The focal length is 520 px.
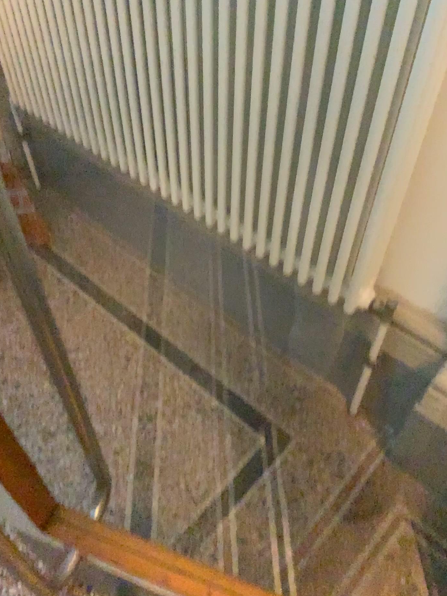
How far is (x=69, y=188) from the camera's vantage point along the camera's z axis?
7.02ft

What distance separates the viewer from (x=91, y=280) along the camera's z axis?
1.89m

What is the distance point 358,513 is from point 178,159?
3.41 ft

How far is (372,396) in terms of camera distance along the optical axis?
4.93 feet

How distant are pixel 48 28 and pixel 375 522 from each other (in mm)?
1587

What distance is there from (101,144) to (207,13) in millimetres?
716

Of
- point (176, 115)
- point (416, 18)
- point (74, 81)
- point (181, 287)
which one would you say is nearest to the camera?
point (416, 18)

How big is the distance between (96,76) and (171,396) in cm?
94

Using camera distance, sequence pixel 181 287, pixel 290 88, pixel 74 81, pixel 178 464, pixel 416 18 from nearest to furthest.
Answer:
pixel 416 18 → pixel 290 88 → pixel 178 464 → pixel 74 81 → pixel 181 287

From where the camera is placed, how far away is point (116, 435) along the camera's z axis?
58.2 inches

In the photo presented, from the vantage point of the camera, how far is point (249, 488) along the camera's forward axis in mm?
1381

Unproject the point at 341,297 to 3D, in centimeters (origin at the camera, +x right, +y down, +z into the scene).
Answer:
(26, 0, 116)

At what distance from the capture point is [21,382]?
1.59 meters

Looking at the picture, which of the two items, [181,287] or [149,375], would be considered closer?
[149,375]

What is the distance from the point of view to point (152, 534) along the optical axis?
51.3 inches

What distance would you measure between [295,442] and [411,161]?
0.97 m

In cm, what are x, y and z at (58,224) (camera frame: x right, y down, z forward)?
(-66, -29, 206)

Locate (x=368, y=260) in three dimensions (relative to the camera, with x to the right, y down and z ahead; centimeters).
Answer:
(30, -8, 108)

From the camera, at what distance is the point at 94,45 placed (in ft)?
4.36

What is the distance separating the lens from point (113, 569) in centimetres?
91

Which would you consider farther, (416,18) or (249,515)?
(249,515)

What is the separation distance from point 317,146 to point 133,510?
101 cm

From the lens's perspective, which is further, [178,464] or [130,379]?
[130,379]
